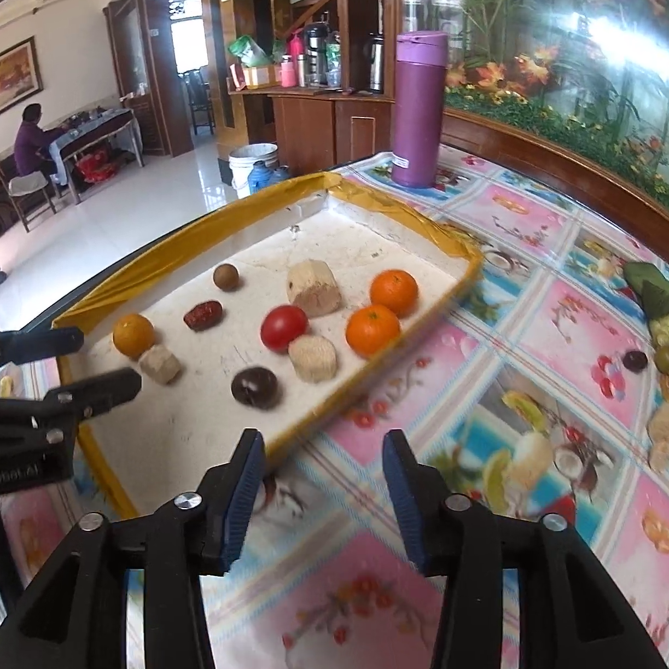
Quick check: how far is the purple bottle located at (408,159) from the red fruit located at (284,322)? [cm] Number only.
31.0
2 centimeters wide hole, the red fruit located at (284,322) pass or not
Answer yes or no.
no
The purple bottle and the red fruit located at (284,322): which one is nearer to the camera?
red fruit
